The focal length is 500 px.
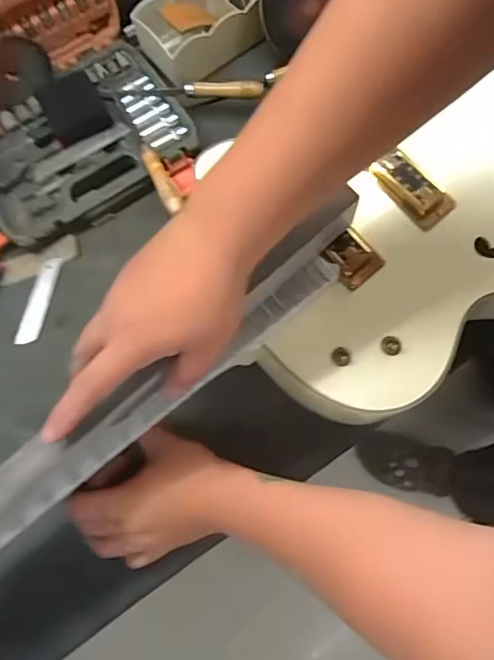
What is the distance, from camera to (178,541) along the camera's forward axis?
460 millimetres

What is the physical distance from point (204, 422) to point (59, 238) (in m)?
0.267

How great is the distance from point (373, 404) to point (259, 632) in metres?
1.258

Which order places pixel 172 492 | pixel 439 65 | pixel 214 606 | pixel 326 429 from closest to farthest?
pixel 439 65, pixel 172 492, pixel 326 429, pixel 214 606

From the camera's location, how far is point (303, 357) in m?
0.431

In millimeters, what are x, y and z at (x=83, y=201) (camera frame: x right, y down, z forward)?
(-188, -150, 582)

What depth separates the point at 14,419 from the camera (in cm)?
53.9

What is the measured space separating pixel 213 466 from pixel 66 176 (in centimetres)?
38.0

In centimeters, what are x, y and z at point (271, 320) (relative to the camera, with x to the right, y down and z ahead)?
(2.2, -1.0, 43.2)

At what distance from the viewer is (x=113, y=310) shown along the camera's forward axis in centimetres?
34.9

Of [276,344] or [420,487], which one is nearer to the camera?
[276,344]

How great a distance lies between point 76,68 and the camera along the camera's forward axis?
61.7 centimetres

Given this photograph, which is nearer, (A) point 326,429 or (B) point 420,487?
(A) point 326,429

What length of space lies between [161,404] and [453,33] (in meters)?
0.329

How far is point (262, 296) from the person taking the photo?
0.427m

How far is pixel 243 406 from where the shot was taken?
552 mm

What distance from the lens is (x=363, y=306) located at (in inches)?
17.44

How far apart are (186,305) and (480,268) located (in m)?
0.287

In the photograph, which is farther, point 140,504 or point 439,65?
point 140,504

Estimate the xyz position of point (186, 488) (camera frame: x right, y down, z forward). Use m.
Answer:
(-0.051, 0.135, 0.429)

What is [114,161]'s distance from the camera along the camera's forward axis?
0.594 m

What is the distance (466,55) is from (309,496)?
1.054 feet

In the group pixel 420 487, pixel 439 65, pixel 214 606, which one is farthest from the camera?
pixel 214 606
